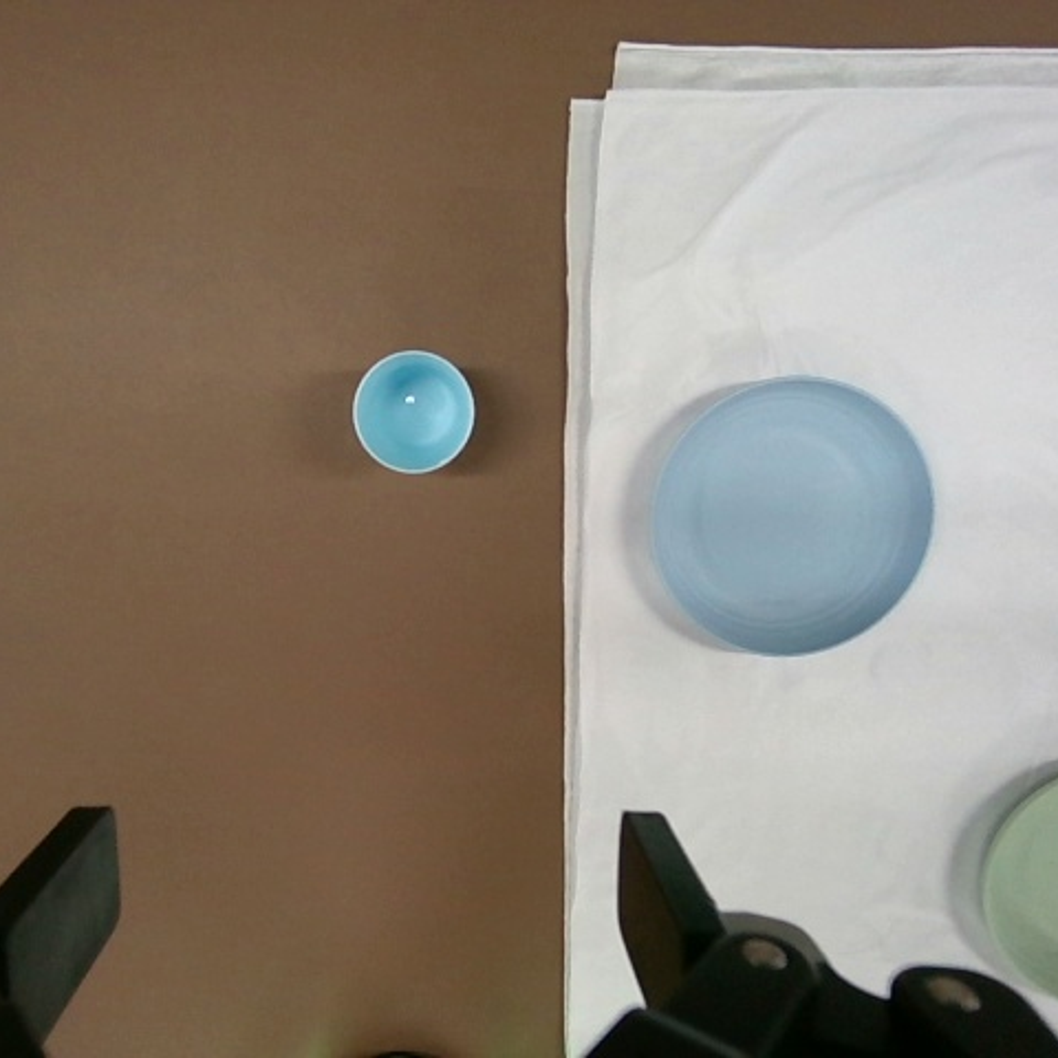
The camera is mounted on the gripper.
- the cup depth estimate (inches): 24
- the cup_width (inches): 3
